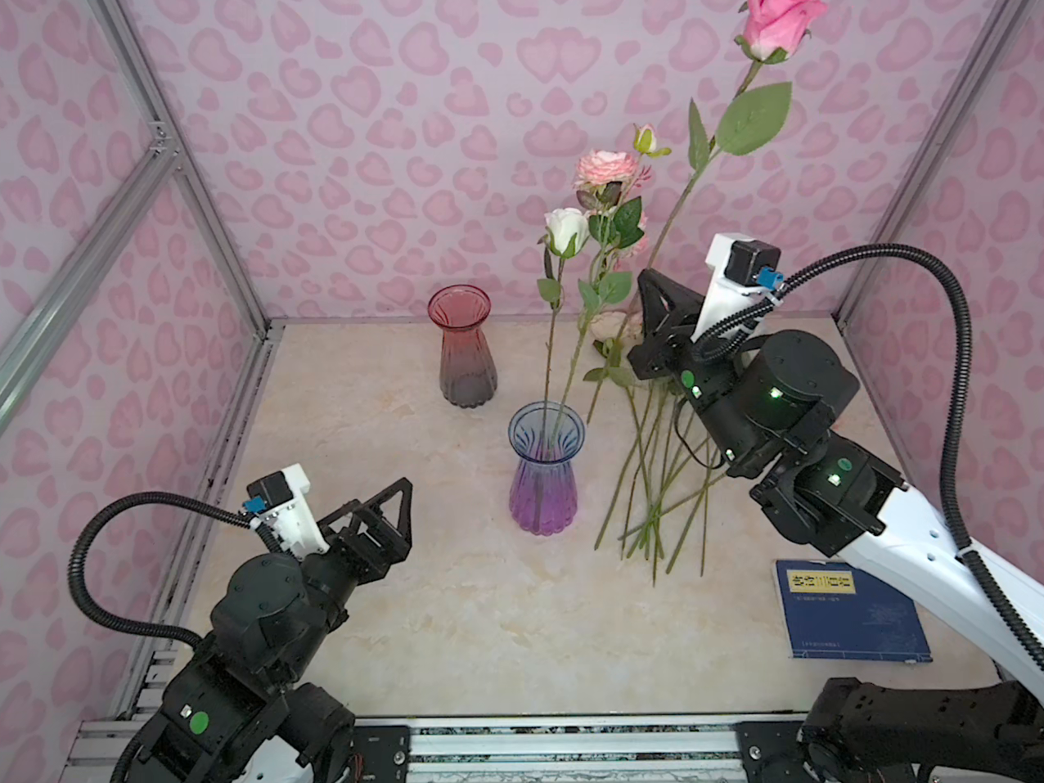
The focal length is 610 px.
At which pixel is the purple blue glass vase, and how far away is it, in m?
(544, 436), 0.853 m
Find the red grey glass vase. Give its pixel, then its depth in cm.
(461, 310), 99.5 cm
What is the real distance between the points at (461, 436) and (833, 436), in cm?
67.1
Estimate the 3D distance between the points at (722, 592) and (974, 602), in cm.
49.4
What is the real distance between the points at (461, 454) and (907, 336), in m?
0.818
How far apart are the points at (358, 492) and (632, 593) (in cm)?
45.5
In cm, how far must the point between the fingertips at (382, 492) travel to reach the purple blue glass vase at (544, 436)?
25.7
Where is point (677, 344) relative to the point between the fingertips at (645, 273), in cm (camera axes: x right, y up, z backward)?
1.2, -7.2, 7.6
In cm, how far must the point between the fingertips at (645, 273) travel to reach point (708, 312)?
10.8
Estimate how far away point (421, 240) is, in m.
1.131
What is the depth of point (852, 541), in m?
0.455
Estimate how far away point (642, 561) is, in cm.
91.4
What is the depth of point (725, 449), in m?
0.499
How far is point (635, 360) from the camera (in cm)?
55.1
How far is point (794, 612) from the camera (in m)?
0.849
